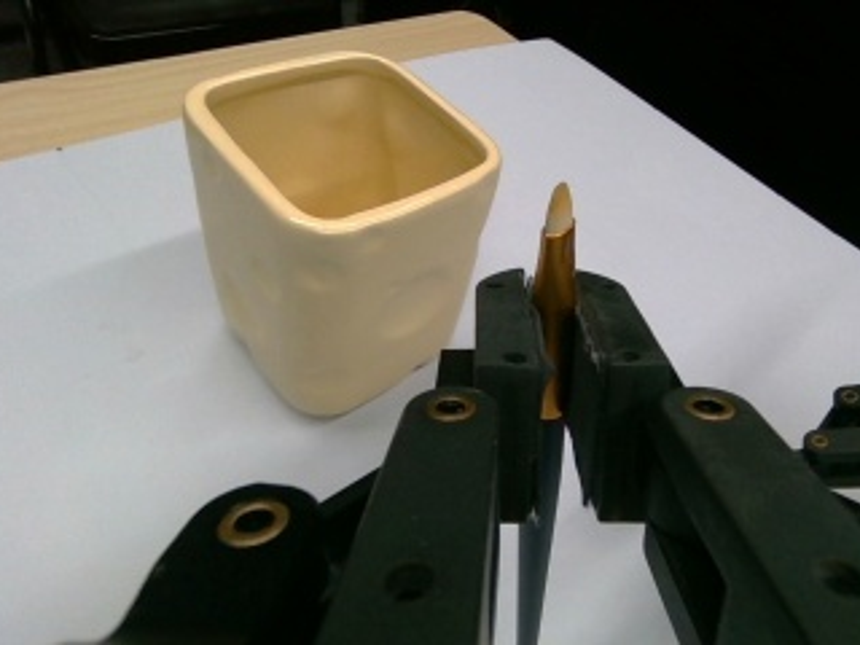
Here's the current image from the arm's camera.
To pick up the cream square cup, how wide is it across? 106 mm
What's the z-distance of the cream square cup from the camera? 249 mm
